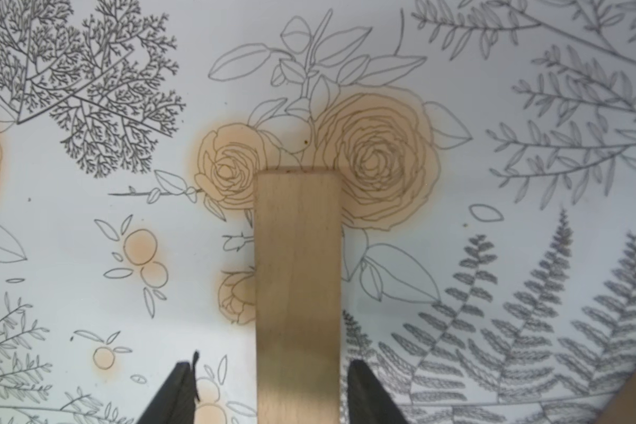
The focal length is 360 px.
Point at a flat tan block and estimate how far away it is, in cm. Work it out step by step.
Pixel: (296, 298)
Opposite edges: (254, 308), (341, 308)
Size in pixels = 341 − 254 = 87 px
Physical size ≈ 2.5 cm
Depth = focal length × physical size ÷ size in pixels = 360 × 2.5 ÷ 87 = 10.3 cm
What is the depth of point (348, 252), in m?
0.113
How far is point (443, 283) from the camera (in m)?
0.109
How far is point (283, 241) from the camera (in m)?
0.101
